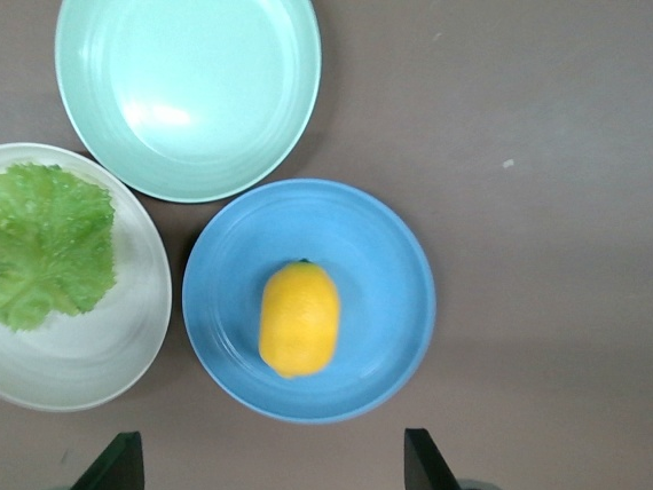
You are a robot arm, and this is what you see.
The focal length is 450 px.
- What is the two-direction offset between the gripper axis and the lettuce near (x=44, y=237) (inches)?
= left: 7.4 and up: 2.7
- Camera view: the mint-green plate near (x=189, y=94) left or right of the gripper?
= left
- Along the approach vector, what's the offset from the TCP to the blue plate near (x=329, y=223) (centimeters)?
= 18.9
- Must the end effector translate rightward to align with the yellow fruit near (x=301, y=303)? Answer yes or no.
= yes
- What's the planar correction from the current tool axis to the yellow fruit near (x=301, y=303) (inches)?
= right: 0.4 and up: 0.9
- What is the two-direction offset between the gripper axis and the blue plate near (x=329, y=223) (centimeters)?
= right: 3.3 and up: 7.9
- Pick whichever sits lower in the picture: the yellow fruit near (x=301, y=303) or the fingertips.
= the fingertips
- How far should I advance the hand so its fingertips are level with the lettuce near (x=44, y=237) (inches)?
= 7.4
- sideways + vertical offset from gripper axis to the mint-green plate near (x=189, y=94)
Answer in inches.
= left: 2.9 and up: 7.0
